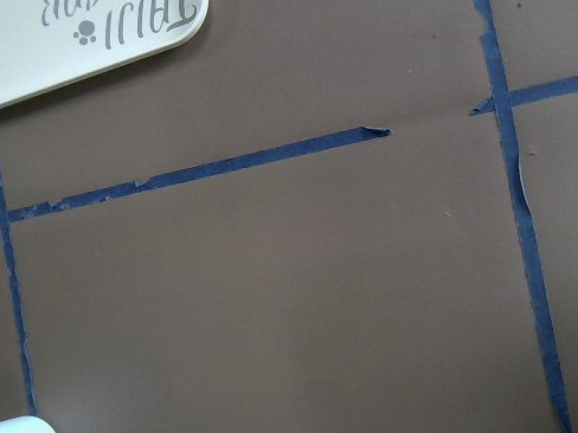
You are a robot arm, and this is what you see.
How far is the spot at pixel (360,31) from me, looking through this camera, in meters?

0.375 meters

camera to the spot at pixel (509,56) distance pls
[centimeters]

34.6 centimeters

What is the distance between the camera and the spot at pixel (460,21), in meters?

0.356 meters

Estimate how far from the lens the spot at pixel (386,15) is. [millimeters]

370 millimeters

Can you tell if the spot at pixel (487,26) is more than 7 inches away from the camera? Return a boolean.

True

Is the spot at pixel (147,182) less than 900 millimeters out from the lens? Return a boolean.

True

